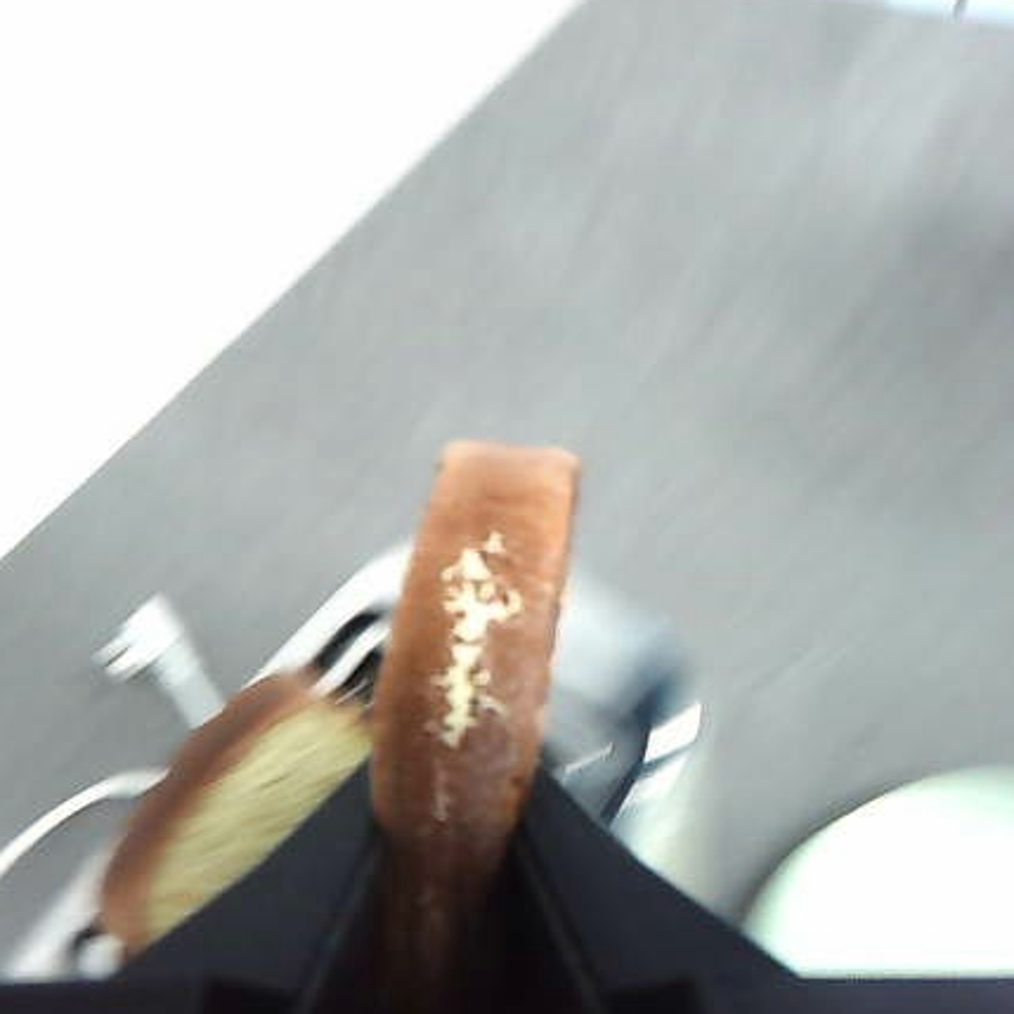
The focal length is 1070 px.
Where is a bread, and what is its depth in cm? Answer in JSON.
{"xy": [254, 771], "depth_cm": 35.8}
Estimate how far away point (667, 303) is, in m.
0.752
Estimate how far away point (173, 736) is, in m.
0.626
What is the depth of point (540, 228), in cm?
82.9
